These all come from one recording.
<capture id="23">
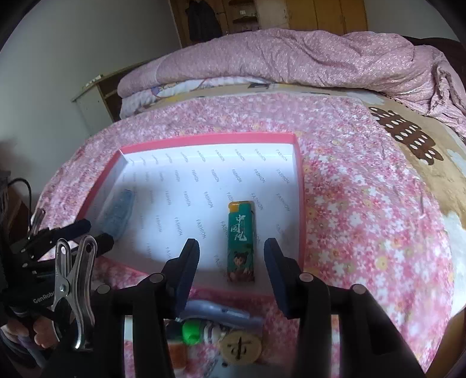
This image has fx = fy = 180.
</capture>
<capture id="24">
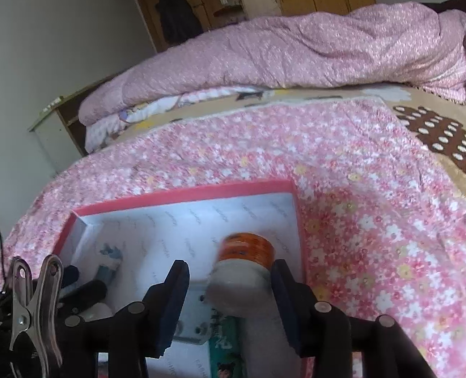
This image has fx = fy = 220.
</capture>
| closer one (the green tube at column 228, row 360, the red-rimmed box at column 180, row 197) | The green tube. |
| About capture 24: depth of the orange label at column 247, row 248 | 12.2 cm. |
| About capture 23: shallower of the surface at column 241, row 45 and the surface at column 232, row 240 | The surface at column 232, row 240. |
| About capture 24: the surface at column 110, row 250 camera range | 19.9 cm. |
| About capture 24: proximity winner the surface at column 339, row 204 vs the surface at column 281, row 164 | The surface at column 339, row 204. |
